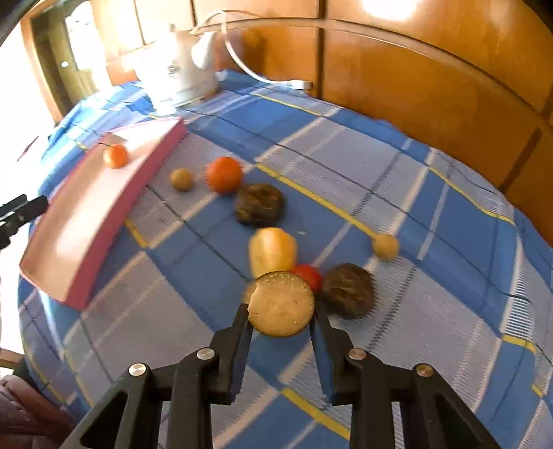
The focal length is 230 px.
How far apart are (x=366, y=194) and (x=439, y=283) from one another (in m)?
0.122

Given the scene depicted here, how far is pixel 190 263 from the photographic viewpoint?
0.196m

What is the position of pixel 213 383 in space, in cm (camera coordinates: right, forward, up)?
(-2.2, 6.1, -5.2)

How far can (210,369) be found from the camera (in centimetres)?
6.7

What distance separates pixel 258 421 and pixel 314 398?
0.044 meters

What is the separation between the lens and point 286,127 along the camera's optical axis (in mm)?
320

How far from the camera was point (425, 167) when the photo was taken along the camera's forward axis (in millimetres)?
261

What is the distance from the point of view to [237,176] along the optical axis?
0.228 metres

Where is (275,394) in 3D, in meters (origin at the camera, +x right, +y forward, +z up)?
(-0.001, 0.129, -0.118)

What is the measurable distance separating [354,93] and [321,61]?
9.2cm

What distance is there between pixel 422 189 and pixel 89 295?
39.5cm

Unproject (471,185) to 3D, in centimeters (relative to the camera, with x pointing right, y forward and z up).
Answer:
(28.5, 24.6, 6.8)

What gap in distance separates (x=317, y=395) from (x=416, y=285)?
4.95 inches

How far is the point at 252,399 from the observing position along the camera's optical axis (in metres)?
0.126

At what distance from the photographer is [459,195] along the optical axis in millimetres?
235

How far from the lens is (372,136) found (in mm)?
302

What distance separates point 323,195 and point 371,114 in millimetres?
247

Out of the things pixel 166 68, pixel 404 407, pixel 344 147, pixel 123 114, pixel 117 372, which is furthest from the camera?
pixel 123 114

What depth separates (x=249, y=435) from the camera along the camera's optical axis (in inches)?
4.27

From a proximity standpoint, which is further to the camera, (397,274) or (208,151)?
(208,151)

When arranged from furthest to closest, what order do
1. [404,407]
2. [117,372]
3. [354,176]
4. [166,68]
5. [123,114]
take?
[123,114] → [166,68] → [354,176] → [117,372] → [404,407]

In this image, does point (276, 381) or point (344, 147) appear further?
point (344, 147)

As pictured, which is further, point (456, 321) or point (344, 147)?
point (344, 147)
